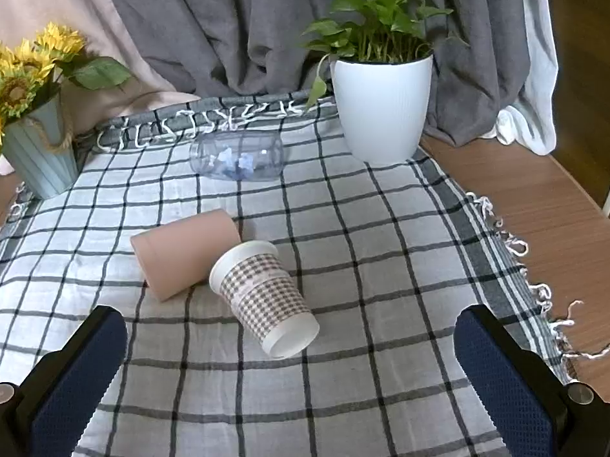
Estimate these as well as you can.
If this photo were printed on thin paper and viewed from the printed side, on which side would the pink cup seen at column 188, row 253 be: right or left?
left
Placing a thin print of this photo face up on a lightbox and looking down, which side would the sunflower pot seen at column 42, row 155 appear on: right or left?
left
